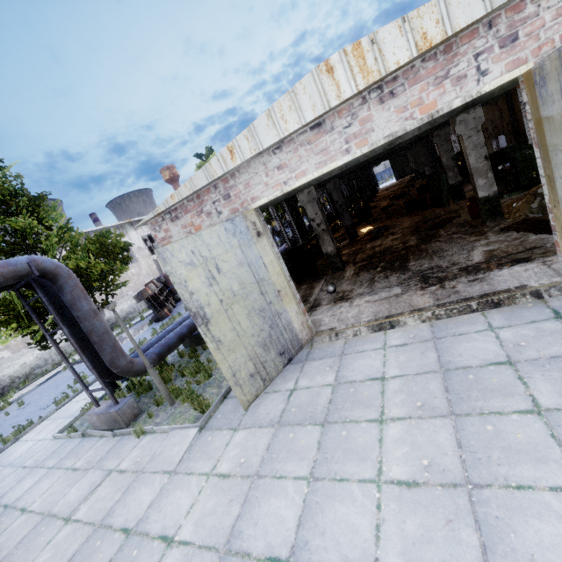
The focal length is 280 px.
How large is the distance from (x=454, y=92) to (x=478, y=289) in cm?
417

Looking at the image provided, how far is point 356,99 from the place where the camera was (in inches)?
218

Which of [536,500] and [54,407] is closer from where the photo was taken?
[536,500]

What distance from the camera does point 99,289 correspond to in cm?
1049

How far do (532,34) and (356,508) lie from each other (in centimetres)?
740

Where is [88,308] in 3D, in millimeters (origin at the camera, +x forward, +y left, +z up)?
(8070, 5536, -794)

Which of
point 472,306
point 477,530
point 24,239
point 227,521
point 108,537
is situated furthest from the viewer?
point 24,239

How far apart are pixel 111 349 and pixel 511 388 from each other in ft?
30.7

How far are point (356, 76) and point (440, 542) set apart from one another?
22.4 feet

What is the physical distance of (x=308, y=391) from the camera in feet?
19.6

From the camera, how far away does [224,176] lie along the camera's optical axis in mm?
7078

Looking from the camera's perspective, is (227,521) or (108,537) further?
(108,537)

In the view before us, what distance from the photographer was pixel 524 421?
11.6 feet

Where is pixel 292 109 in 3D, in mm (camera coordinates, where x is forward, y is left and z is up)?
(5754, -243, 3515)

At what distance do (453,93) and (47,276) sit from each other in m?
10.2

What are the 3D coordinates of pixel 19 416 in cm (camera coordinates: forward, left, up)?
(1395, 1296, -673)

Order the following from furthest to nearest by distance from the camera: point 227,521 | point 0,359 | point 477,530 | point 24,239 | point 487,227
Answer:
1. point 0,359
2. point 487,227
3. point 24,239
4. point 227,521
5. point 477,530

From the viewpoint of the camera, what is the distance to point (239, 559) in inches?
138

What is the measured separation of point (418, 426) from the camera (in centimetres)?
412

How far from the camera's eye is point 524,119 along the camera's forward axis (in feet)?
41.4

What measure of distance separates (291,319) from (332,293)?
357 cm

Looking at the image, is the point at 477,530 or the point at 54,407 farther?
the point at 54,407

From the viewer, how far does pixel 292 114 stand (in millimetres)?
5793
